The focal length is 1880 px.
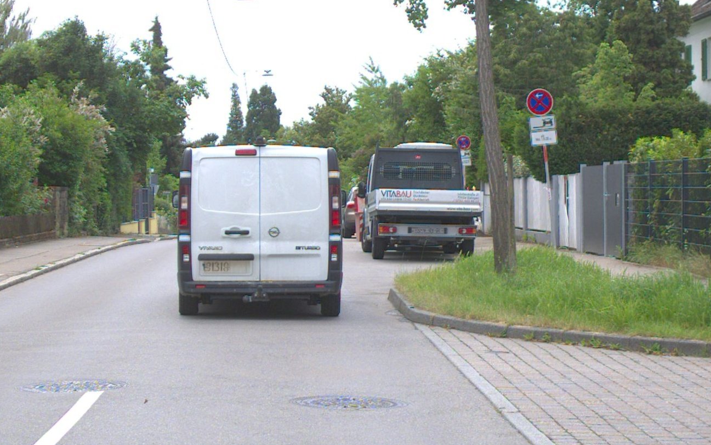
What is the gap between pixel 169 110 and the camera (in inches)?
2692

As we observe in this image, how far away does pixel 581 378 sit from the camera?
14.8 meters

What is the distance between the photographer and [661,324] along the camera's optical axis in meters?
17.4

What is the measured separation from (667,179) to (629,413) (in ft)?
58.4

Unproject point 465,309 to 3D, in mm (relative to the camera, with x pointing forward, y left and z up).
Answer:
(19742, -1157, -905)

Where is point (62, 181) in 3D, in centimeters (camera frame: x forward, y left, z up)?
(5302, 831, 116)

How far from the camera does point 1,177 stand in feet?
127

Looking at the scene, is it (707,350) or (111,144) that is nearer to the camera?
(707,350)

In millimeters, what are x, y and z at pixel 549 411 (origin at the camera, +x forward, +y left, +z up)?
(12695, -1307, -1263)

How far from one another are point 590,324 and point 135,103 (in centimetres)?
4873

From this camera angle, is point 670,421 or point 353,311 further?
point 353,311

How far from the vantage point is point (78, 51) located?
6486 centimetres

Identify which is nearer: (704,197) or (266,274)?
(266,274)

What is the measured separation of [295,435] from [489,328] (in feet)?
25.9

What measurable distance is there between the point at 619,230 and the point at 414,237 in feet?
15.4

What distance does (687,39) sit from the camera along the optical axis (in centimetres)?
5707

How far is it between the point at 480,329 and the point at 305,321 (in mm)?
2171

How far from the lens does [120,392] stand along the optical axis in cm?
1334

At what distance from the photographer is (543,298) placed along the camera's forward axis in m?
18.8

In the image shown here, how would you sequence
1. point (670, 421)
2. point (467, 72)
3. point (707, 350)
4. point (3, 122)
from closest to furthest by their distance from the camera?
point (670, 421) < point (707, 350) < point (3, 122) < point (467, 72)

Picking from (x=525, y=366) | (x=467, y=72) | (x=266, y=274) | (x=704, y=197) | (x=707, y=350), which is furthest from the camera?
(x=467, y=72)

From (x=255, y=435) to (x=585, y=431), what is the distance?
82.2 inches

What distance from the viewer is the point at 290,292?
20.2m
